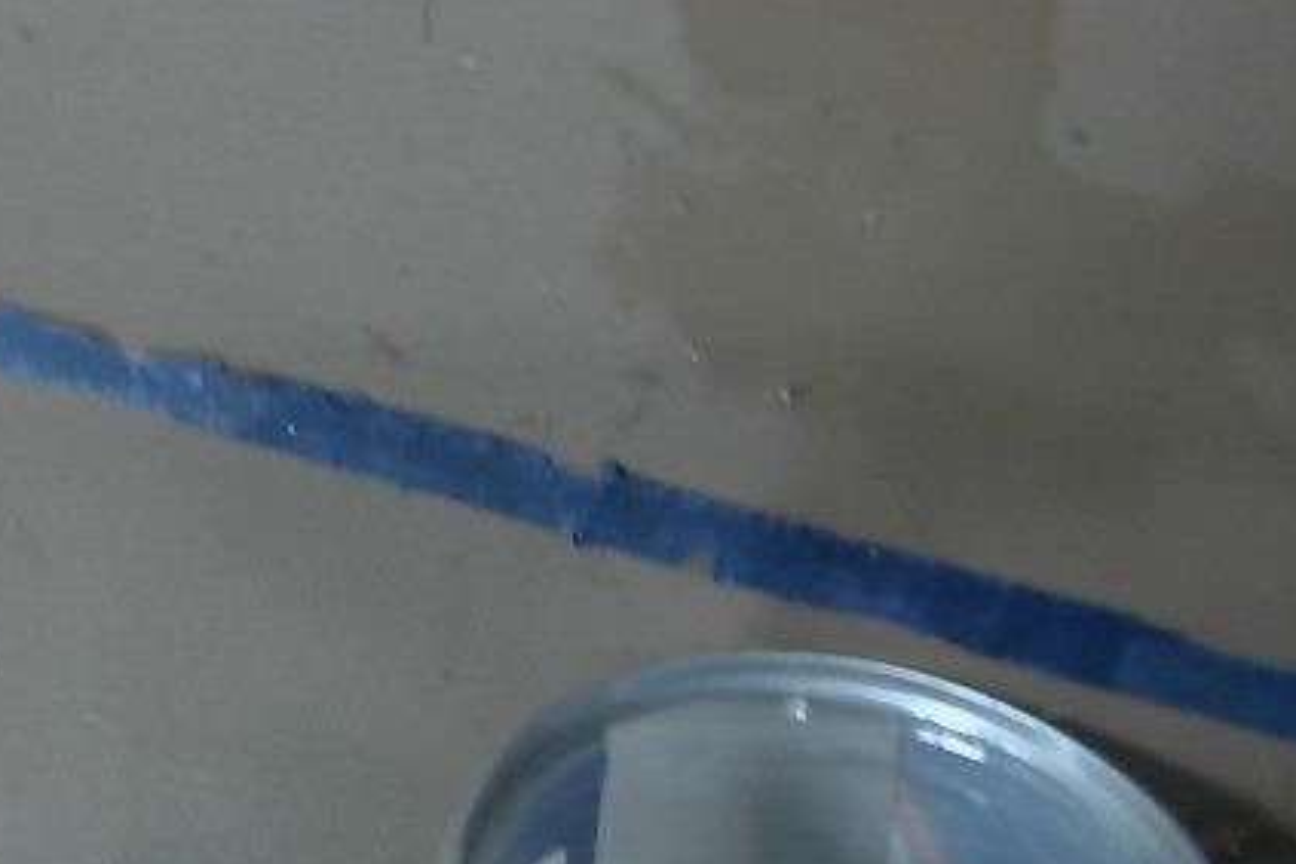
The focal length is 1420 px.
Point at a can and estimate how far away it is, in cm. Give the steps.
Location: (727, 798)
Edge pixels: (470, 801), (1150, 801)
Apparent size = 1150 − 470 = 680 px
Real size ≈ 8.2 cm
Distance from the camera = focal length × real size / apparent size = 1420 × 8.2 / 680 = 17.1 cm
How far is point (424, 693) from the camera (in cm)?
19.1
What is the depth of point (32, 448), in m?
0.201
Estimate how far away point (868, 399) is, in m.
0.171
